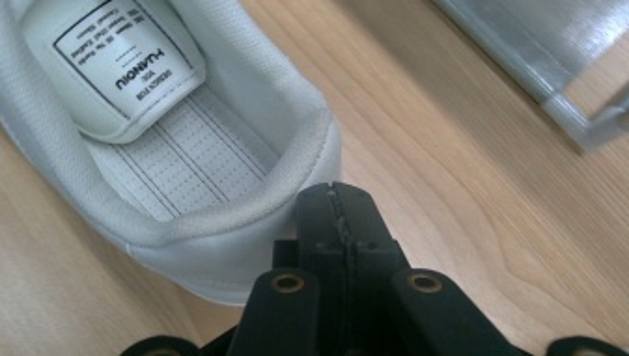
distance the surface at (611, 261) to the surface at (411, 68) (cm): 14
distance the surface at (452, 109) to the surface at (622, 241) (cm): 11
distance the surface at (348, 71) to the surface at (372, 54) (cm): 2
